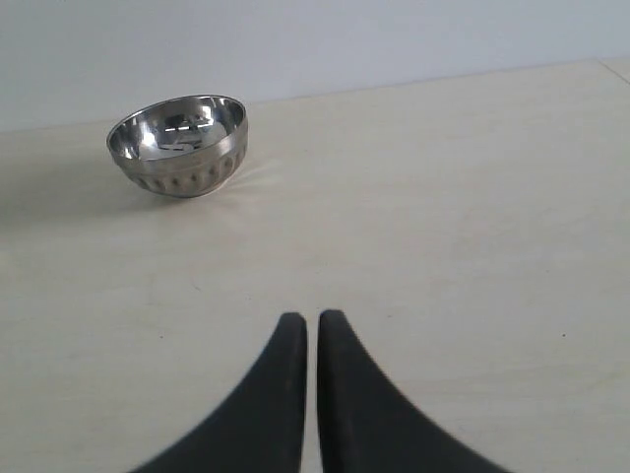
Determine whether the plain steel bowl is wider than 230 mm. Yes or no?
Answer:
No
